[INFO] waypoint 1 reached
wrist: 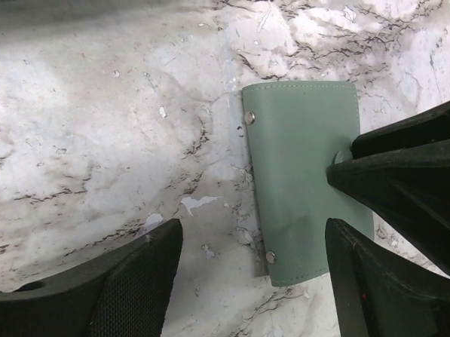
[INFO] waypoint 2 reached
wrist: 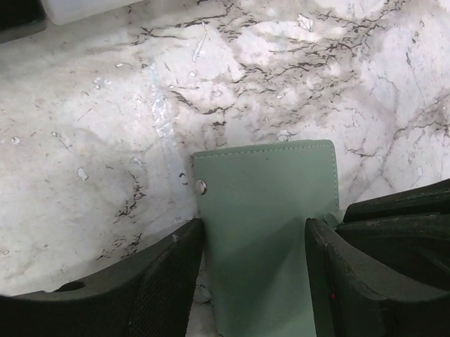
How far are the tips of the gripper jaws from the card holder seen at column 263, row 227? 0.007 m
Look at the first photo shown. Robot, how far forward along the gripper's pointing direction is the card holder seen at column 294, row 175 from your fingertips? 0.033 m
